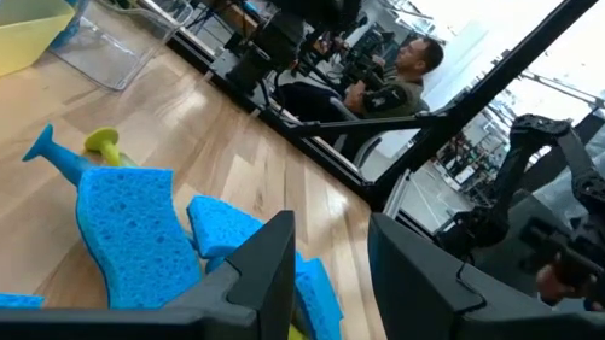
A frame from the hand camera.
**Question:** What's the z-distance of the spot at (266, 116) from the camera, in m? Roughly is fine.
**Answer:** 0.79 m

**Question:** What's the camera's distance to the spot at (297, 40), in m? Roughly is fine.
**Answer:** 0.69 m

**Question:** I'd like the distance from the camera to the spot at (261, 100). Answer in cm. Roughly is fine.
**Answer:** 78 cm

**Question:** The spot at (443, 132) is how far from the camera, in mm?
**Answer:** 789 mm

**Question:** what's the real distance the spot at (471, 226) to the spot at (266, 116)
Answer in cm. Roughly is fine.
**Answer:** 50 cm

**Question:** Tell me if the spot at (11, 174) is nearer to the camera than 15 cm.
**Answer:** no

